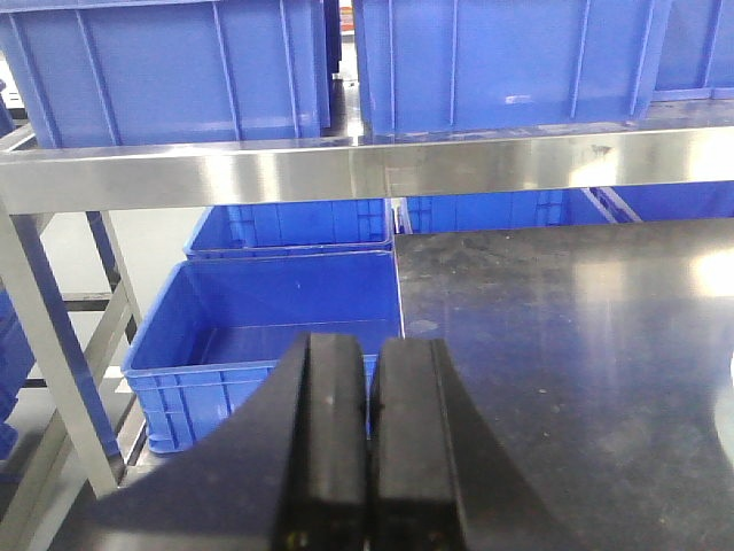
Report the depth value at pixel column 146, row 155. (Unit: cm) Leave out the unit.
Answer: 59.2
Report the depth value at pixel column 521, row 377. (Unit: cm) Leave out the unit.
Answer: 41.8
Report the depth value at pixel column 297, row 380. (Unit: cm) Leave out the unit.
Answer: 9.6
